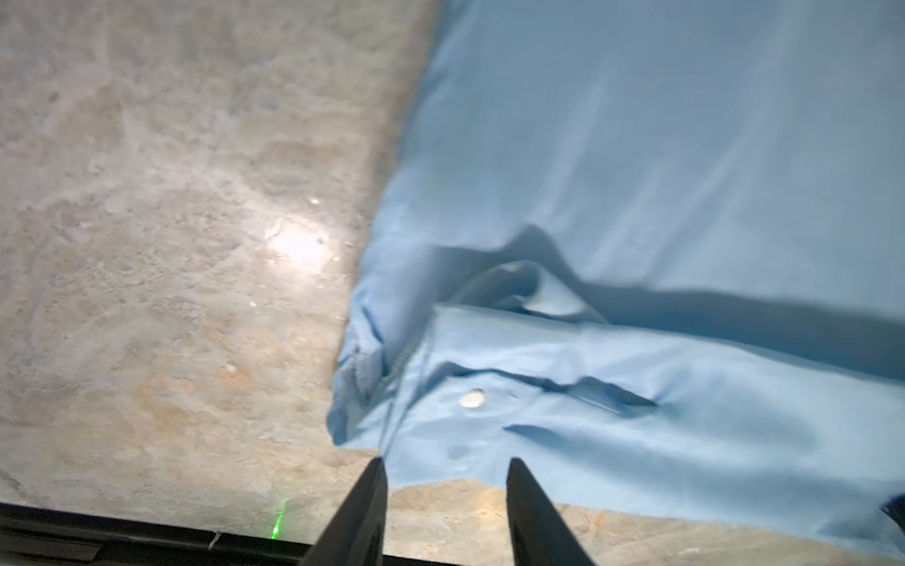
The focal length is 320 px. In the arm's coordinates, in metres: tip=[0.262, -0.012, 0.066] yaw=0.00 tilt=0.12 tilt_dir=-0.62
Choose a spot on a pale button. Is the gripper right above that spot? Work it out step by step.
Pale button: at (471, 400)
Going straight down, the gripper lands at: (434, 379)
Gap right in the picture ≈ 0.015 m
Gap up in the picture ≈ -0.014 m
Picture right, in the arm's axes = (cos(yaw), sin(yaw)) = (cos(0.00), sin(0.00)) = (1.000, 0.000)
Picture up, in the arm's axes = (-sin(yaw), cos(yaw)) = (0.000, 1.000)
Move = gap right × picture right + gap up × picture up = 0.015 × (1.000, 0.000) + (-0.014) × (0.000, 1.000) = (0.015, -0.014) m
Target = tip + move = (0.262, -0.012) + (0.015, -0.014) = (0.277, -0.026) m
Distance to move = √(0.015² + (-0.014)²) = 0.021 m
Lined up (within 0.02 m)? 0.021 ≥ 0.02, so no
